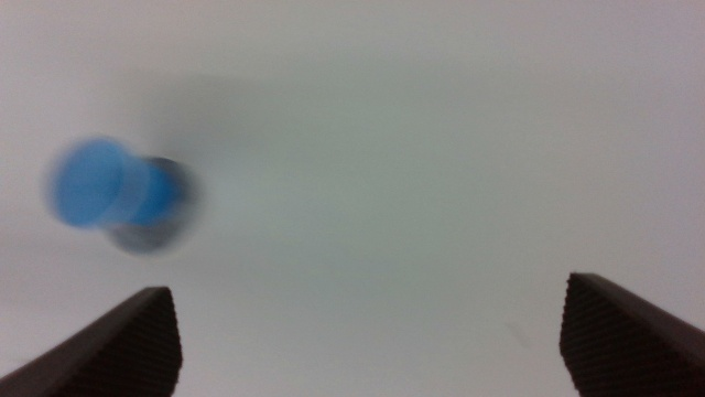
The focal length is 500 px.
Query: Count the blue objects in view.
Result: Just one.
Query: What's the depth to the point at [208, 266]? (in millimetres) No need to be exact. Use a full sentence.
Result: In this image, the depth of the point at [208, 266] is roughly 407 mm.
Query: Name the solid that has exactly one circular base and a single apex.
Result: That solid is a cone.
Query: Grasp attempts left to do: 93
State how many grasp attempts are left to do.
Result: There are 93 grasp attempts left to do.
Query: Which one's further back, the point at [344, 361] or the point at [50, 72]? Use a full sentence.
Result: Between the point at [344, 361] and the point at [50, 72], the object deeper in the scene is the point at [50, 72].
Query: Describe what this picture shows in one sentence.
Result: A blurry view of a pale, plain surface with a blue, round-topped object on a dark base at the left and two dark gripper fingers at the bottom corners.
